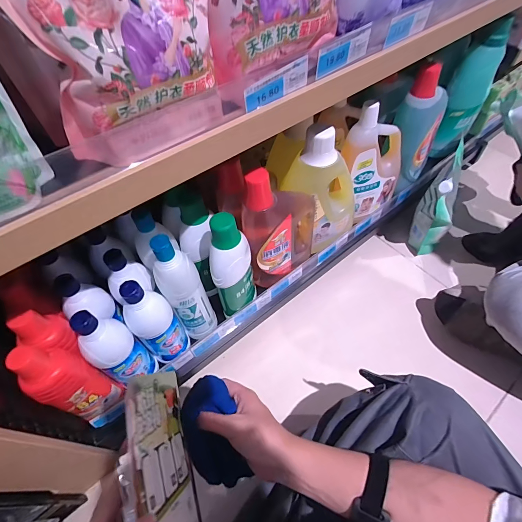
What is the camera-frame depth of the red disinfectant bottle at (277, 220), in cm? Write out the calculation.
Edges: (267, 171), (257, 286)
Actual size across the view ≈ 21.3 cm
Apparent size = sqrt((267 - 257)^2 + (286 - 171)^2) = 115 px
Focal length ≈ 320 px
Distance from the camera = focal length * actual size / apparent size = 320 * 21.3 / 115 = 59.3 cm
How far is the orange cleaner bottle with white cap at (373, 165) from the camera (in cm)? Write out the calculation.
Edges: (367, 101), (364, 218)
Actual size across the view ≈ 25.1 cm
Apparent size = sqrt((367 - 364)^2 + (218 - 101)^2) = 117 px
Distance from the camera = focal length * actual size / apparent size = 320 * 25.1 / 117 = 68.6 cm
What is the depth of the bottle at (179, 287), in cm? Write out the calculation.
Edges: (151, 238), (211, 331)
Actual size across the view ≈ 18.2 cm
Apparent size = sqrt((211 - 151)^2 + (331 - 238)^2) = 111 px
Distance from the camera = focal length * actual size / apparent size = 320 * 18.2 / 111 = 52.5 cm
